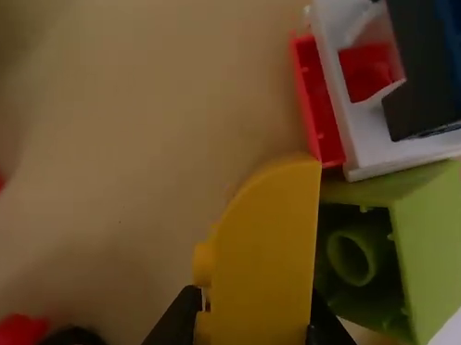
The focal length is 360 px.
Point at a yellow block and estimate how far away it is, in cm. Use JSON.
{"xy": [256, 261], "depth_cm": 6.8}
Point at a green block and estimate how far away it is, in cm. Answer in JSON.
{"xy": [396, 268], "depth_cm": 7.7}
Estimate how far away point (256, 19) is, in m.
0.10
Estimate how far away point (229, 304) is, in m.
0.07
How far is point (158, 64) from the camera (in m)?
0.10
